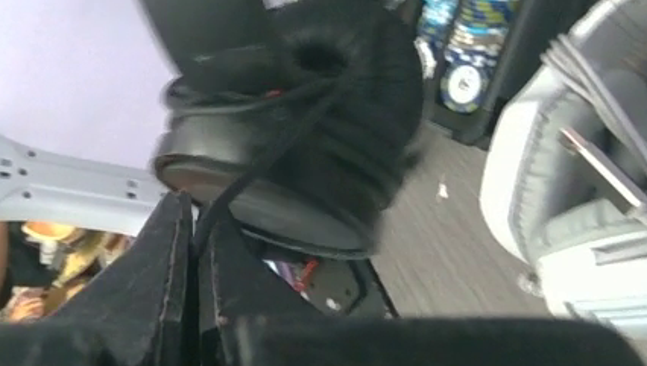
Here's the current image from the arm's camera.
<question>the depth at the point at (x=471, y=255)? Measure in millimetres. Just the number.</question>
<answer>518</answer>
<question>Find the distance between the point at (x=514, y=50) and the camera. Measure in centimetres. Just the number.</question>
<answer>44.4</answer>
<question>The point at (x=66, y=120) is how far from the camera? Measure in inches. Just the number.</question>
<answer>33.4</answer>
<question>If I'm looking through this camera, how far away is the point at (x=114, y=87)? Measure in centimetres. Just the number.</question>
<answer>84.3</answer>
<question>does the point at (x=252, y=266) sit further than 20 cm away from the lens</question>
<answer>no</answer>
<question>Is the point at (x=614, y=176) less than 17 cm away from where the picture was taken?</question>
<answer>no</answer>
